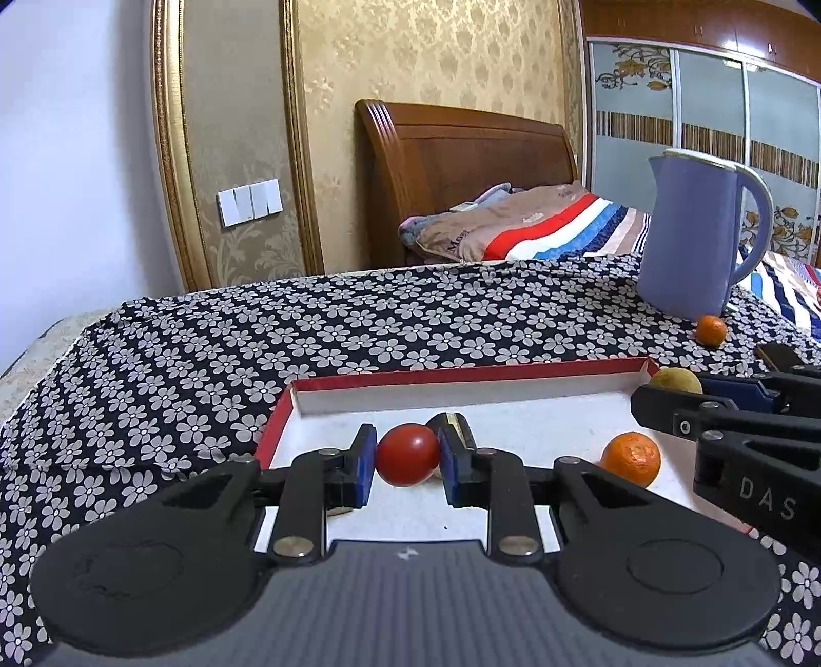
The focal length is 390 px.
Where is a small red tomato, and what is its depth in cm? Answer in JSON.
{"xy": [409, 448], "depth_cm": 12.8}
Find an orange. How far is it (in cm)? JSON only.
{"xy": [631, 454], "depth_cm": 21.5}
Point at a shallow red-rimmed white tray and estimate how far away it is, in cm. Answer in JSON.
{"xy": [543, 413], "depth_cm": 30.1}
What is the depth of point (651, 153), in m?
2.603
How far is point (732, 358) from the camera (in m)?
0.344
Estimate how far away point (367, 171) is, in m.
1.188
